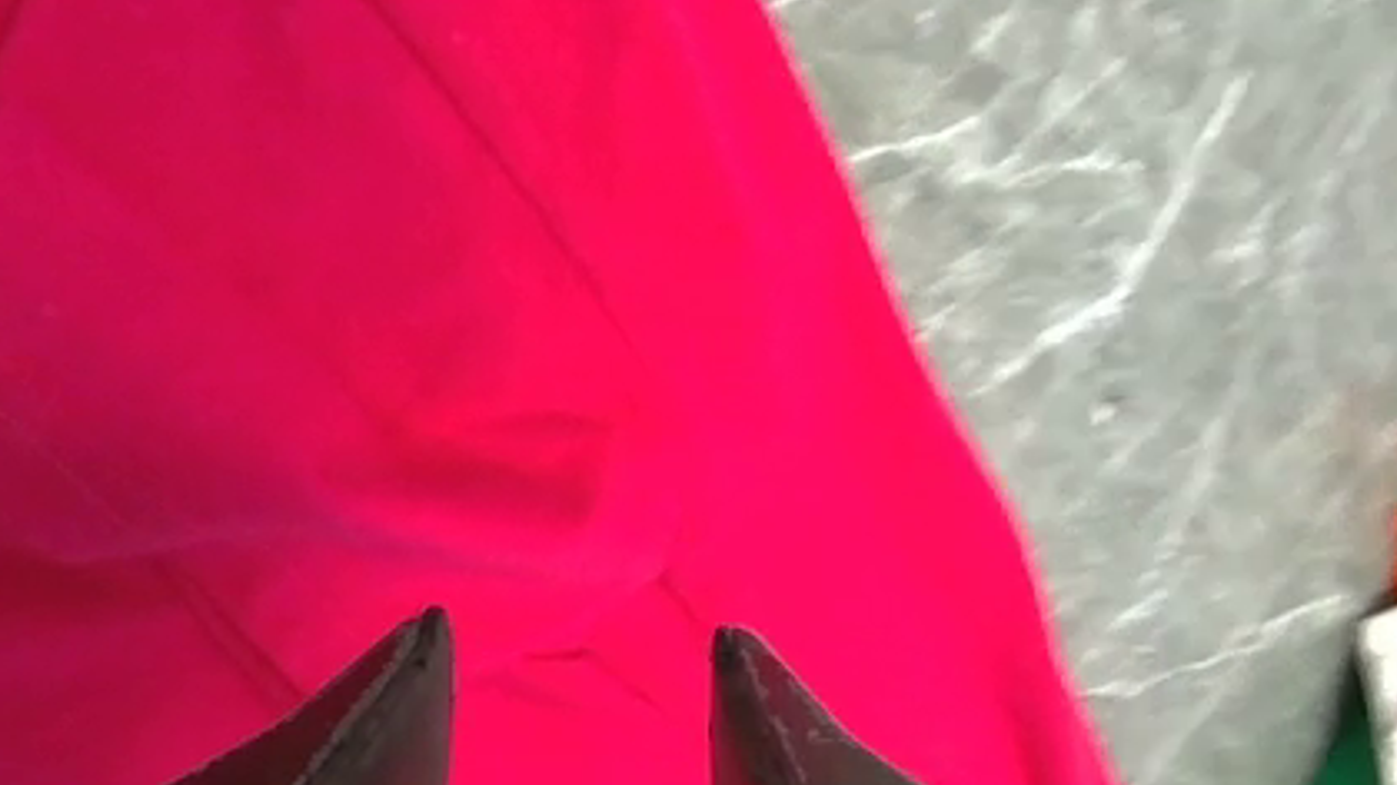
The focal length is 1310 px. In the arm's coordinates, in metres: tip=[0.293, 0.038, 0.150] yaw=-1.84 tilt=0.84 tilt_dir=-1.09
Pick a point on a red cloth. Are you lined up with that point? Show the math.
Red cloth: at (224, 204)
Where the gripper would land if lowered vertically: (159, 396)
Error right in the image ≈ 0.015 m
Error up in the image ≈ 0.035 m
Image right, in the arm's axes = (cos(yaw), sin(yaw)) = (cos(-1.84), sin(-1.84)) = (-0.266, -0.964)
Image up, in the arm's axes = (-sin(yaw), cos(yaw)) = (0.964, -0.266)
Move = error right × image right + error up × image up = 0.015 × (-0.266, -0.964) + 0.035 × (0.964, -0.266) = (0.030, -0.024) m
Target = tip + move = (0.293, 0.038) + (0.030, -0.024) = (0.323, 0.014) m
Distance to move = √(0.030² + (-0.024)²) = 0.038 m
Lined up (within 0.02 m)? 0.038 ≥ 0.02, so no
